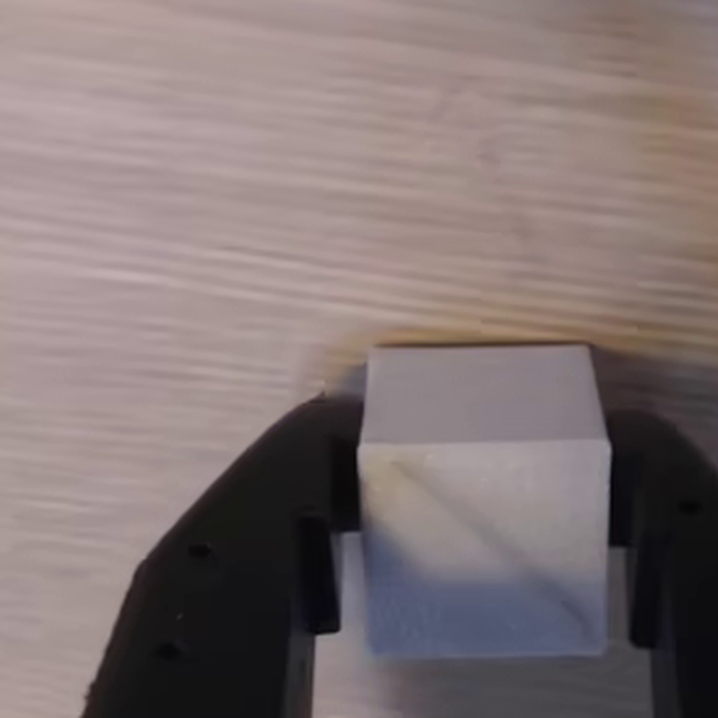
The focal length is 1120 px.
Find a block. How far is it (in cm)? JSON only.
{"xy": [482, 487], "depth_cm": 11.4}
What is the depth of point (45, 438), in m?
0.131
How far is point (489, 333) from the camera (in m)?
0.128
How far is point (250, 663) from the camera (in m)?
0.085
